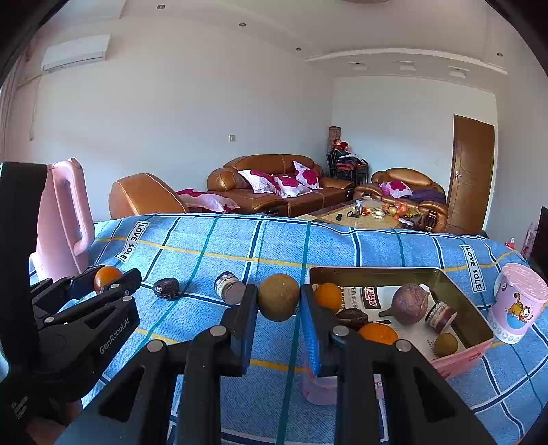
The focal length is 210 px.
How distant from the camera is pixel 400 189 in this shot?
2.770 meters

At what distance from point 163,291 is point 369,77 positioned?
15.843 feet

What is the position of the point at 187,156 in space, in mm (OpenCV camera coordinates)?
(-1016, -905, 2139)

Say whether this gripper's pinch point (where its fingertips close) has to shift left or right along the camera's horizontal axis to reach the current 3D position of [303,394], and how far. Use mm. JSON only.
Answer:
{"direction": "right", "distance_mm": 22}

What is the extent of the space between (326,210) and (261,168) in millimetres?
1220

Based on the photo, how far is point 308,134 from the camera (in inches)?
137.33

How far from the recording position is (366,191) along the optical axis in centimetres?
301.4

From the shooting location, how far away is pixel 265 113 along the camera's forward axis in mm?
2732

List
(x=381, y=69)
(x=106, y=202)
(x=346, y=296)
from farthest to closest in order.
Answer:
(x=381, y=69) > (x=106, y=202) > (x=346, y=296)

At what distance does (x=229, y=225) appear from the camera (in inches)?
13.50

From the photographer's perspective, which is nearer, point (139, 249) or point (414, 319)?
point (414, 319)

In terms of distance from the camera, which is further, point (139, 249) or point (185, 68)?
point (185, 68)

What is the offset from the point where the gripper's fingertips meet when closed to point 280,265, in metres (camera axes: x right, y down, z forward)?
(0.005, 0.006, 0.168)

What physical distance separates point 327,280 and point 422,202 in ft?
10.056

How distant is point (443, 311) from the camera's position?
0.564 ft

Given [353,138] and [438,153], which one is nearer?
[438,153]

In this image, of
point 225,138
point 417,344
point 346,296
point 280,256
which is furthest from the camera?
point 225,138

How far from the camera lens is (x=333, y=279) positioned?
254 mm

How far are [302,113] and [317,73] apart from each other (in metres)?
1.132

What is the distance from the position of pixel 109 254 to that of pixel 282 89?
11.412 ft

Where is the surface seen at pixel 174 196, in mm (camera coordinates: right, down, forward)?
(-550, -212, 1036)

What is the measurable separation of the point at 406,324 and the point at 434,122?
4.250 meters

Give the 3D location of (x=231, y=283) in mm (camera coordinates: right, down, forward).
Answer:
(-53, 56, 240)

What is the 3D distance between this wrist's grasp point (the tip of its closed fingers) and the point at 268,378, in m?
0.092

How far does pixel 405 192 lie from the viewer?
2729mm

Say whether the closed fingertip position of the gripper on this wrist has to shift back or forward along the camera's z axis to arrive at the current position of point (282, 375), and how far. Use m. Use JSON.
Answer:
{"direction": "forward", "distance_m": 0.029}

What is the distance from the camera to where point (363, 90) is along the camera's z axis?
3288mm
